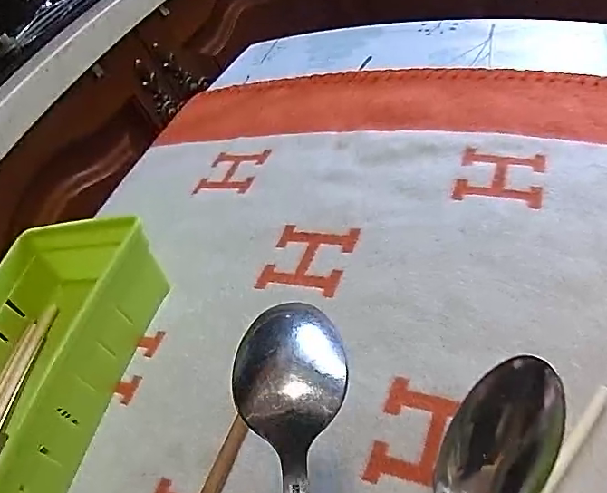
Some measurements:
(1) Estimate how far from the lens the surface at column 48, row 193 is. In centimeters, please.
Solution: 51.3 centimeters.
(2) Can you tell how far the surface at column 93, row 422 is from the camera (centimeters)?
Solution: 25.5 centimeters.
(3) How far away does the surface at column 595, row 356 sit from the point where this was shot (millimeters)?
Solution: 190 millimeters.
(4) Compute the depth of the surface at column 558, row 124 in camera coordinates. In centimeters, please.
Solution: 29.4 centimeters.
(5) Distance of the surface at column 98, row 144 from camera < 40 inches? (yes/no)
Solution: Yes.
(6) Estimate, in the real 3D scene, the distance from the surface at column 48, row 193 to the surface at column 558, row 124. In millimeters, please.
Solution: 451 millimeters.
